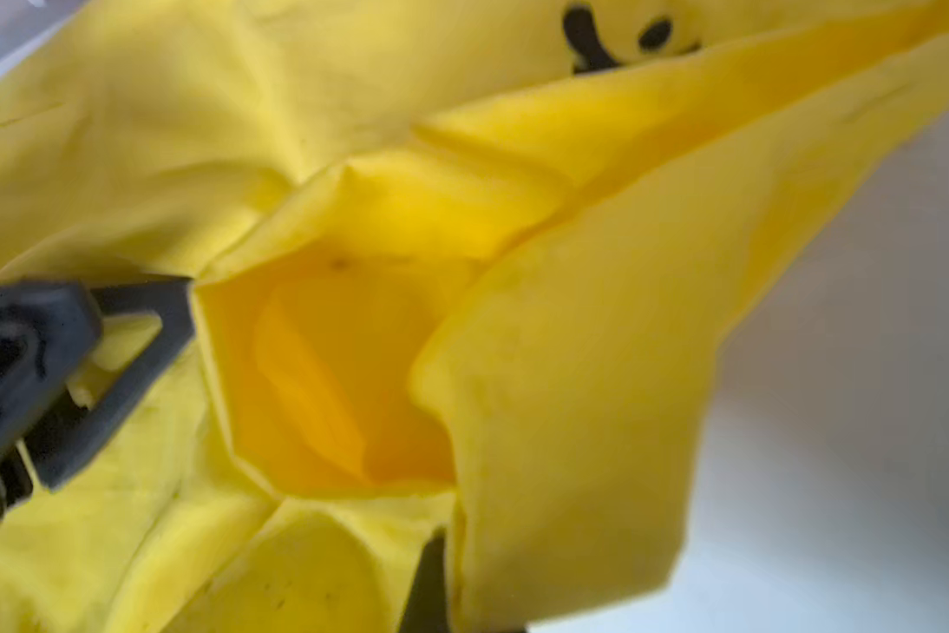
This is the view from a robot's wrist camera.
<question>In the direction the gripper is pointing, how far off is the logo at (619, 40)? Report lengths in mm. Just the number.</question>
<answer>80</answer>
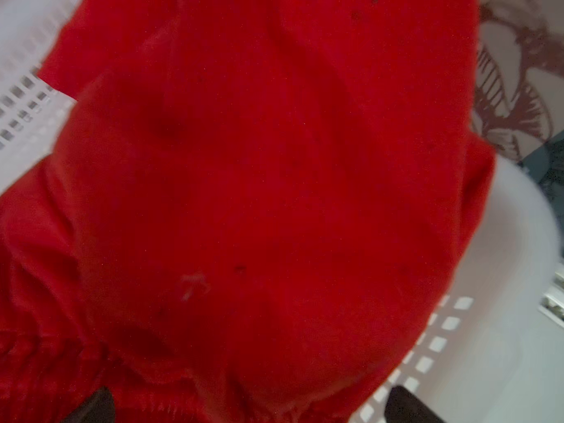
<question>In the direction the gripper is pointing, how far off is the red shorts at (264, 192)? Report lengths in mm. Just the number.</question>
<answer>46</answer>
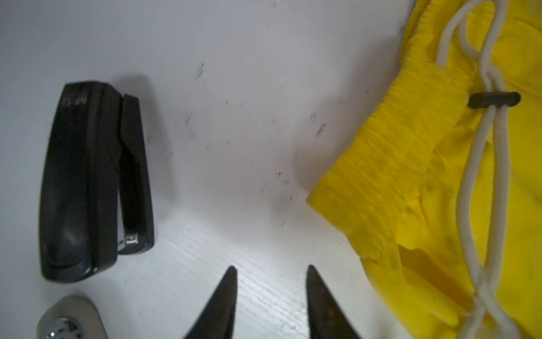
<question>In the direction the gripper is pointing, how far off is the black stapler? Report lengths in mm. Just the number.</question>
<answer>22</answer>
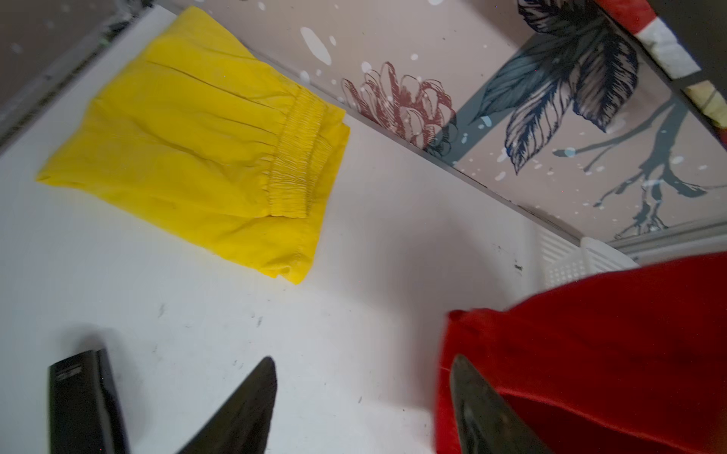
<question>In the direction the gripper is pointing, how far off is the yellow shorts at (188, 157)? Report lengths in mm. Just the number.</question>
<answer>228</answer>
